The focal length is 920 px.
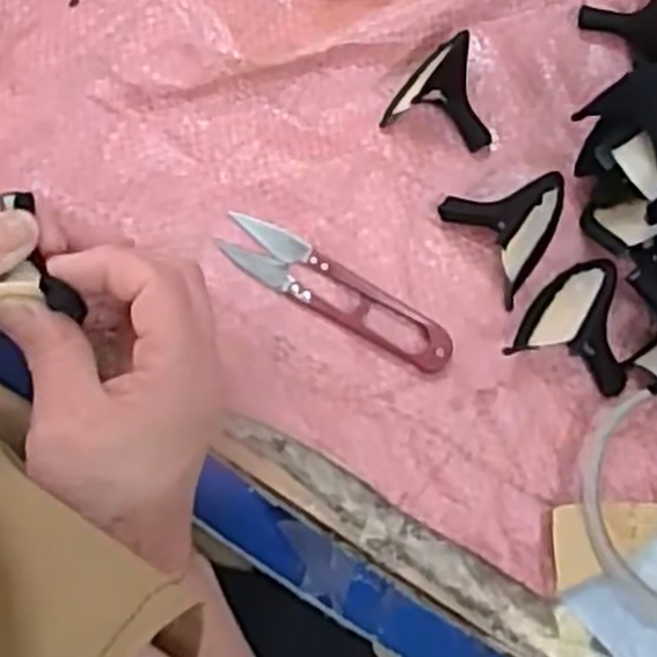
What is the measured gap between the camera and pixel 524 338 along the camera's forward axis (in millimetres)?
402

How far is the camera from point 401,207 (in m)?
0.430

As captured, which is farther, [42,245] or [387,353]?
[387,353]

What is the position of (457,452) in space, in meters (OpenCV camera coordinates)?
(0.055, 0.050, 0.405)

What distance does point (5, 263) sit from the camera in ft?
1.117

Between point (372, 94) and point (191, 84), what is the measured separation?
8.9 cm

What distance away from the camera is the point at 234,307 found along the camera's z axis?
0.425 metres

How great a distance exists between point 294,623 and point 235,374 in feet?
0.503

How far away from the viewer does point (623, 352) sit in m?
0.418

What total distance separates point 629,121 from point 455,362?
0.130m

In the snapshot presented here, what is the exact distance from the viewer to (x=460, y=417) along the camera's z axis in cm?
40.9

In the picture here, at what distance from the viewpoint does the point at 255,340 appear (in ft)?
1.378

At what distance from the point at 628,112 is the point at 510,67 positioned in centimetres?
8.8

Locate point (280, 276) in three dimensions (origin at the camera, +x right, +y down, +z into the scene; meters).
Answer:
(-0.021, -0.026, 0.425)

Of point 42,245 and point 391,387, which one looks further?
point 391,387

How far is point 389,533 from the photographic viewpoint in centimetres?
40.5

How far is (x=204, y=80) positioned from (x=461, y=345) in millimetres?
176

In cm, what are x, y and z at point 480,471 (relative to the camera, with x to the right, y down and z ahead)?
(6.5, 5.7, 40.3)

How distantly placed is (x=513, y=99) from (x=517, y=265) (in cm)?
9.1

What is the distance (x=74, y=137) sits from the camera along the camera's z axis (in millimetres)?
436
